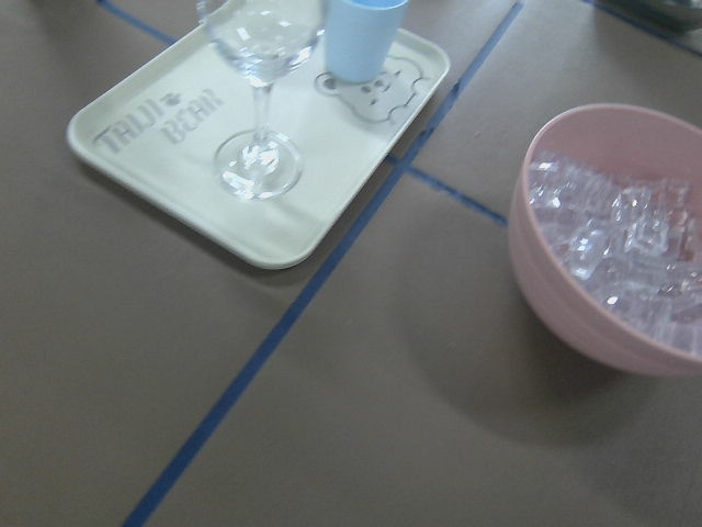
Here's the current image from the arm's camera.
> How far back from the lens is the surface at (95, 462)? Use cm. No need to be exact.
30cm
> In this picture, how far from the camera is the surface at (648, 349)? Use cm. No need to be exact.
29cm
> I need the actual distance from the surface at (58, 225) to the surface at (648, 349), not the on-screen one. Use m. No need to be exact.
0.40m
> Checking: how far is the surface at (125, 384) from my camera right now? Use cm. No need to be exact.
32cm
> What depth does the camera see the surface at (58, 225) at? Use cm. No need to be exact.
37cm
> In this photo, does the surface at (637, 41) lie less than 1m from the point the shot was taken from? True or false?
true
